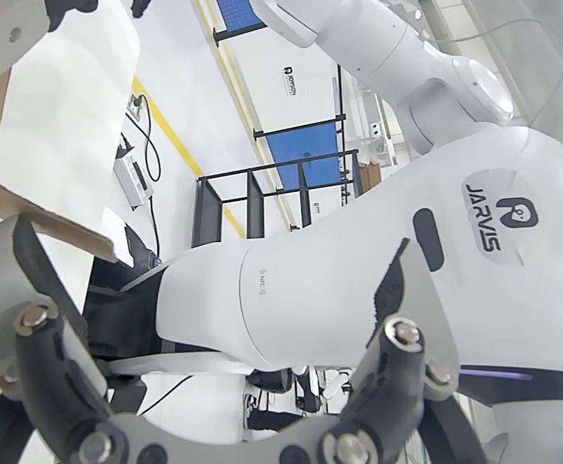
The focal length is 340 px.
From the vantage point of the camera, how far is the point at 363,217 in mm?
447

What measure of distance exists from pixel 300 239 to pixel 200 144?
7.068 feet

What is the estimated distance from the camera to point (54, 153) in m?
0.36

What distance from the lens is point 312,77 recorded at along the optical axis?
3675 mm

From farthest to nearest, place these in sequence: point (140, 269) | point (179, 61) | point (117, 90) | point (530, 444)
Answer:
point (179, 61) → point (140, 269) → point (117, 90) → point (530, 444)

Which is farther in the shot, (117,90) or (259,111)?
(259,111)

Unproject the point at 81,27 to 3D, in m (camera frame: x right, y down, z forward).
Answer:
(-0.285, -0.297, 0.429)

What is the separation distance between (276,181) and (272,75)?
1.37 m

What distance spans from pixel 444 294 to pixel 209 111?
2724 mm

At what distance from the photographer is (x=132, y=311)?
2.560ft

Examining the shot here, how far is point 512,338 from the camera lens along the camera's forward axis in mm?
315

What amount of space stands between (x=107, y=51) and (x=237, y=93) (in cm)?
340.7

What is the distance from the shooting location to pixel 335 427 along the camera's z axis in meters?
0.06

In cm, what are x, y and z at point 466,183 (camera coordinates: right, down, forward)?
(18.3, -4.9, 35.8)

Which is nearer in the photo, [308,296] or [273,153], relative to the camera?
[308,296]

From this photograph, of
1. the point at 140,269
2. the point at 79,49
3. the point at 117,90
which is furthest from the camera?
the point at 140,269

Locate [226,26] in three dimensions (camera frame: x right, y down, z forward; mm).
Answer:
(-513, -1974, 3097)

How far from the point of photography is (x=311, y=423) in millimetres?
65

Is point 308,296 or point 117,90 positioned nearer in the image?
point 308,296

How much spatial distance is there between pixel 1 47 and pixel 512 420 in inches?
18.99

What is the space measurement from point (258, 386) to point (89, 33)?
3.02 meters

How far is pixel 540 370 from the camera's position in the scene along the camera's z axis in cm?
31.3

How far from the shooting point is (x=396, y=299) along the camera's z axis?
4.11 inches
